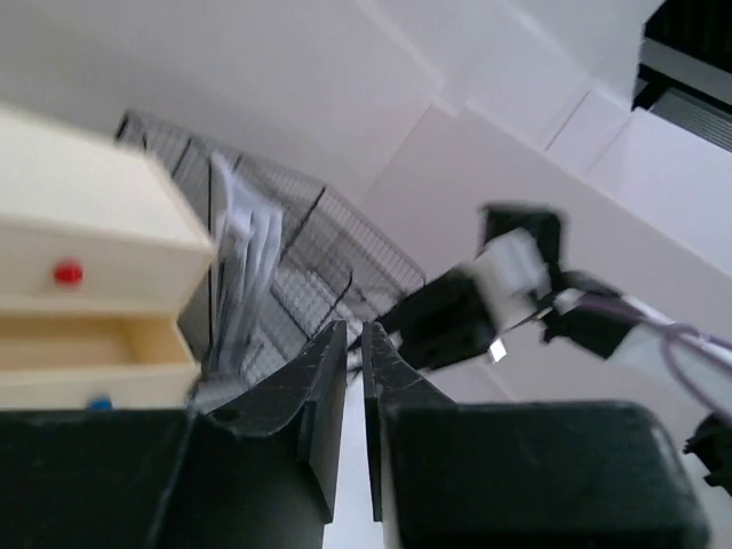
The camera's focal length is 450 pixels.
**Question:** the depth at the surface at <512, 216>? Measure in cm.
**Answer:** 38.1 cm

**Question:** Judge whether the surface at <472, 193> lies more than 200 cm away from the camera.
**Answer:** no

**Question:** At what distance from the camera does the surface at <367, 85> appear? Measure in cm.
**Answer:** 86.1 cm

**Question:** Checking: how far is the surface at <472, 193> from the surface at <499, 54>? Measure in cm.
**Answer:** 36.9 cm

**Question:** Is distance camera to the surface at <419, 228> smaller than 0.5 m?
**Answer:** no

